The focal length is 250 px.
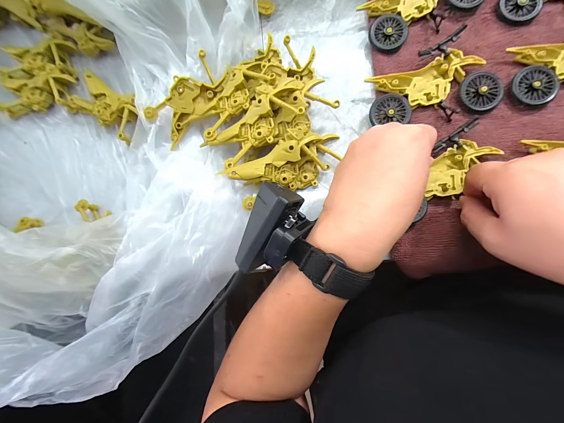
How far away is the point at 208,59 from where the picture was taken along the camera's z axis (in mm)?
267

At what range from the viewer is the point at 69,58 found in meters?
0.314

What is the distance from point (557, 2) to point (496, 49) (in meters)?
0.071

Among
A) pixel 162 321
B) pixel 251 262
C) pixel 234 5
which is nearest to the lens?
pixel 251 262

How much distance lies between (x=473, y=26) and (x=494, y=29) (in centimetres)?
2.0

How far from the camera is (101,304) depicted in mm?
217

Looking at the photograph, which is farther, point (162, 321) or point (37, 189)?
point (37, 189)

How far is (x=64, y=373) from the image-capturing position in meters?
0.205

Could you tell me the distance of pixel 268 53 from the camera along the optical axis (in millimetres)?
274

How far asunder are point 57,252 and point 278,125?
0.740 feet

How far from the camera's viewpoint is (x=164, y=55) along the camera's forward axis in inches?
11.05

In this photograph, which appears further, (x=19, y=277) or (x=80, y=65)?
(x=80, y=65)

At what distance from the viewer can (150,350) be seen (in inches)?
8.90

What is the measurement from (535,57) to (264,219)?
295 mm

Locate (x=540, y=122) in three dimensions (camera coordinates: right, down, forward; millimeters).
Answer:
(237, -82, 231)

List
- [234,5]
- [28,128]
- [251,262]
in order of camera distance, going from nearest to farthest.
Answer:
[251,262] → [234,5] → [28,128]

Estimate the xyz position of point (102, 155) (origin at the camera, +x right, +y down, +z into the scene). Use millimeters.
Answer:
(-207, -64, 290)

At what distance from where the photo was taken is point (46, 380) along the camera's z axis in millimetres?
197

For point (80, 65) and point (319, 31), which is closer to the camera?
point (319, 31)

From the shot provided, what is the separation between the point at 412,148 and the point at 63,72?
1.288 ft

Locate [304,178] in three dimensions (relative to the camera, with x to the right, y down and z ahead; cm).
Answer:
(2.2, -3.3, 25.1)

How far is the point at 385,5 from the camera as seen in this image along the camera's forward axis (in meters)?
0.260

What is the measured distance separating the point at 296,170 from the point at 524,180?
0.165 m
